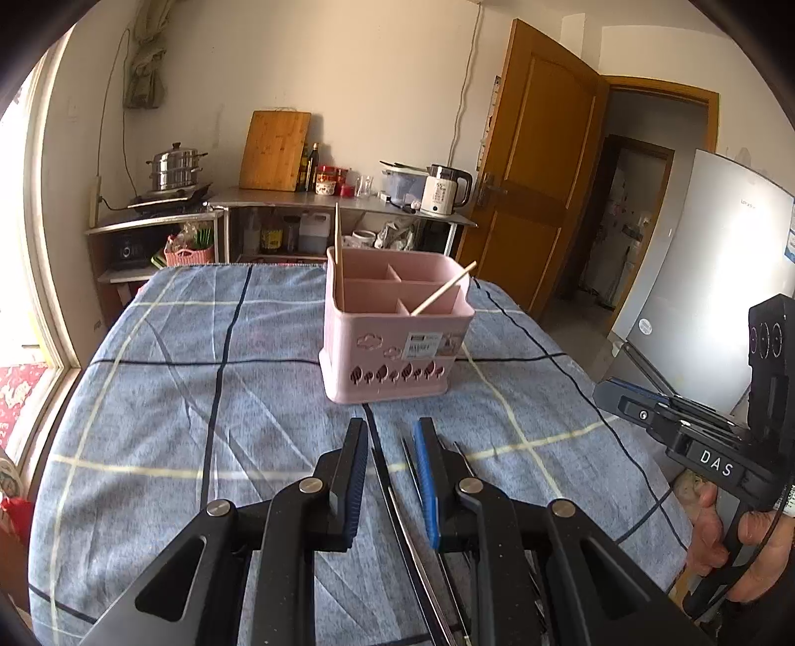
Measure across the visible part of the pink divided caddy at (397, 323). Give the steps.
Physical size ≈ 17.0 cm
Opposite edges: (392, 399), (402, 251)
Apparent size = √((402 − 392)² + (399 − 251)²) = 148 px
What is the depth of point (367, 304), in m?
0.31
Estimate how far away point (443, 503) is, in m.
0.07
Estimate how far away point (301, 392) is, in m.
0.32
